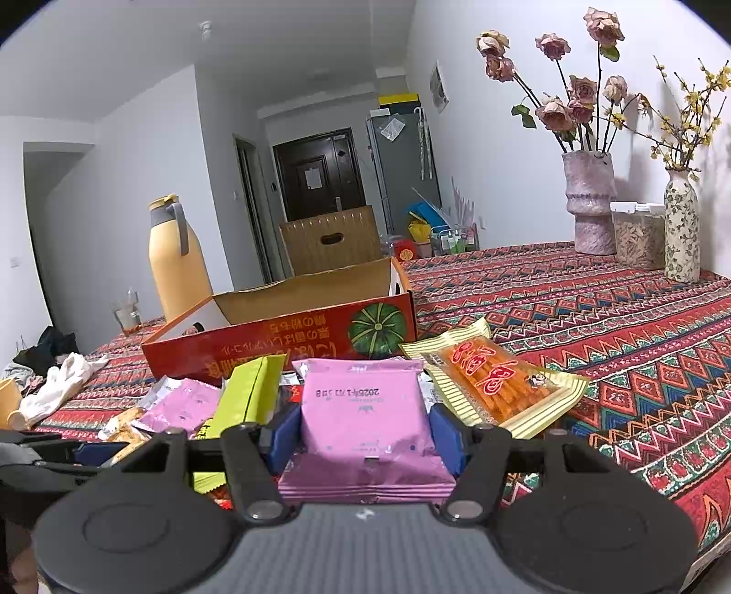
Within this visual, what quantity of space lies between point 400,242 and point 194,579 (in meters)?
2.17

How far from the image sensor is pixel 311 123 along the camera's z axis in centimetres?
432.2

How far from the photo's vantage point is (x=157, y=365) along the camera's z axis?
360 mm

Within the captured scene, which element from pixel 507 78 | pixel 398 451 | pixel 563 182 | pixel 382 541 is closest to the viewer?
pixel 382 541

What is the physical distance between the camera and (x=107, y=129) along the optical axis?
228.9 cm

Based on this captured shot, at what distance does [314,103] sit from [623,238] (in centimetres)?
478.5

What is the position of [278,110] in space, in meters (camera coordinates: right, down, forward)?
(-1.256, -3.128, 4.007)

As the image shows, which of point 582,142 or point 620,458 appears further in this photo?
point 582,142

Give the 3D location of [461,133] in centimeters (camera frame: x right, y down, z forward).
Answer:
(60.9, -126.8, 188.0)

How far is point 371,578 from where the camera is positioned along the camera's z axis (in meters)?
0.04

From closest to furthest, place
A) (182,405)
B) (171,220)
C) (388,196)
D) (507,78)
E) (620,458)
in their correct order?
(620,458)
(182,405)
(507,78)
(171,220)
(388,196)

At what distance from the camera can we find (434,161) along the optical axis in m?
2.92

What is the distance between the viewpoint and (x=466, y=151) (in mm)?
1898

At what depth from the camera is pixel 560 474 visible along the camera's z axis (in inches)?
2.48

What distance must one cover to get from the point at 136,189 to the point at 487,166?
308.2cm

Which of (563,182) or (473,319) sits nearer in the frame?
(473,319)

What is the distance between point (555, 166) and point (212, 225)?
2.73 metres

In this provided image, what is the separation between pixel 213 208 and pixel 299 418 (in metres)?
3.08

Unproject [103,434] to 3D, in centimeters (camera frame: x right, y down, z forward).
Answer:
(-27.2, 10.8, 26.0)

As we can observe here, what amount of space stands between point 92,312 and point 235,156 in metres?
2.42

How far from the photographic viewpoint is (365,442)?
0.13 meters

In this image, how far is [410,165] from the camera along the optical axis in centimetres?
296.4

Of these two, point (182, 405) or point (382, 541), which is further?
point (182, 405)
